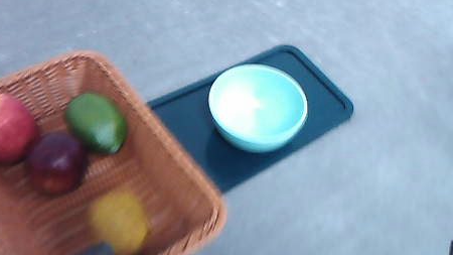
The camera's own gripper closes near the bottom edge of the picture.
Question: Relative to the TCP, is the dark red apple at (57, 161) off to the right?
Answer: No.

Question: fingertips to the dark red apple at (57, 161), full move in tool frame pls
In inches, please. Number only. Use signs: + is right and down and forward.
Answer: (-9.0, 4.3, 12.7)

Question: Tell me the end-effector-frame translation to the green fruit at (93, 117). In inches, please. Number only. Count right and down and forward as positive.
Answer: (-8.2, 3.1, 14.8)

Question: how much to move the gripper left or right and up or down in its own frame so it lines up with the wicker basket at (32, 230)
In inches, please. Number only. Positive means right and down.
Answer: (-10.2, 7.0)

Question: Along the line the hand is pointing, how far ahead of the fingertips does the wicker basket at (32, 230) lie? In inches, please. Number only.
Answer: 12.0

